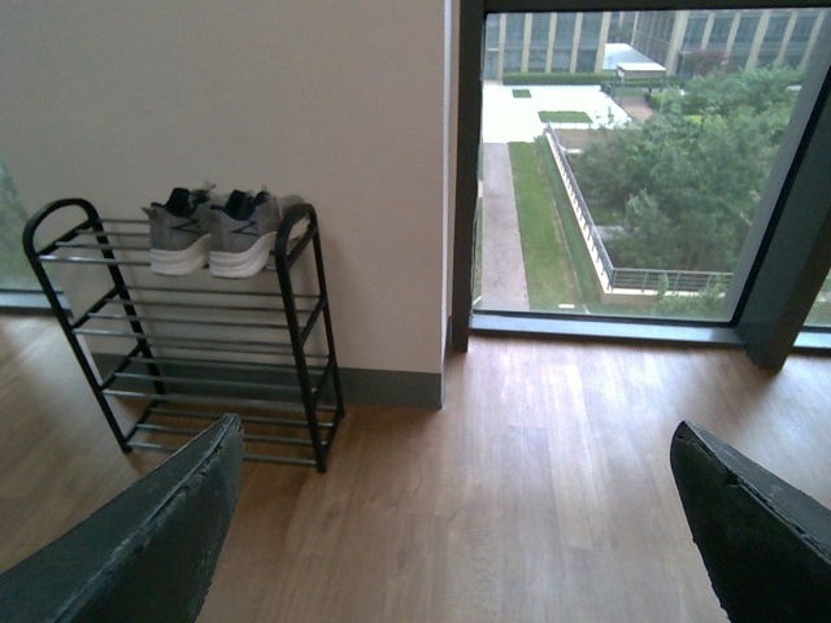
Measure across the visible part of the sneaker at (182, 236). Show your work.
Actual size ~ 13.8 cm
Opposite edges: (176, 188), (187, 273)
Size in the image = sqrt((187 - 176)**2 + (273 - 188)**2) = 86 px
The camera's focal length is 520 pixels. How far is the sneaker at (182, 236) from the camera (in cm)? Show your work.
Distance from the camera = focal length * actual size / size in the image = 520 * 13.8 / 86 = 83.4 cm
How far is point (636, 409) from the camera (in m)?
1.232
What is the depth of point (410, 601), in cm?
86.6
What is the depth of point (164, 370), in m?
1.169
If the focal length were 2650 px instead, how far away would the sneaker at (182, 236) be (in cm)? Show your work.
Distance from the camera = focal length * actual size / size in the image = 2650 * 13.8 / 86 = 425.2 cm
